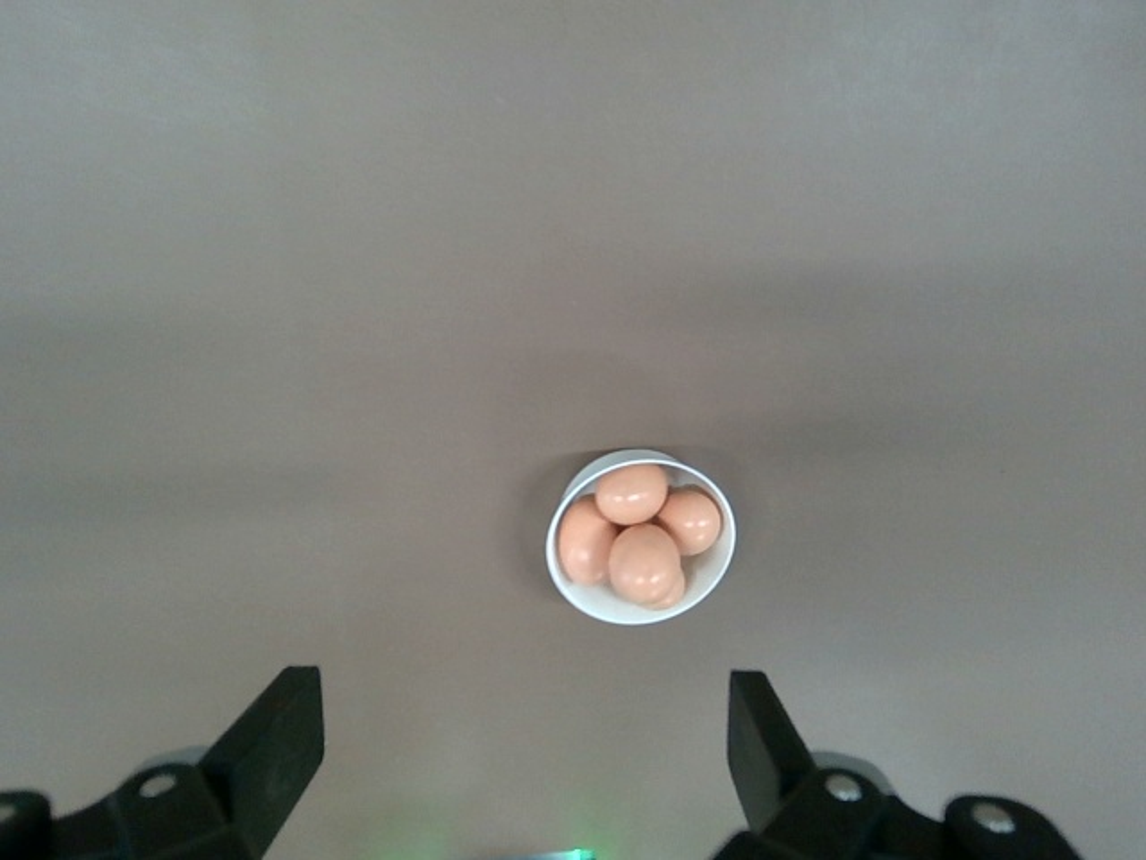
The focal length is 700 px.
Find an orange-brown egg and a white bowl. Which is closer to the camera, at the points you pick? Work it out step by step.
Orange-brown egg: at (641, 556), depth ≈ 40.4 cm
White bowl: at (598, 601), depth ≈ 45.1 cm
Compare the depths: 40.4 < 45.1
Closer: orange-brown egg
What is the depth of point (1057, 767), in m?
0.605
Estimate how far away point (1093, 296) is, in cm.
44.8
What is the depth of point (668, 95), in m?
0.383
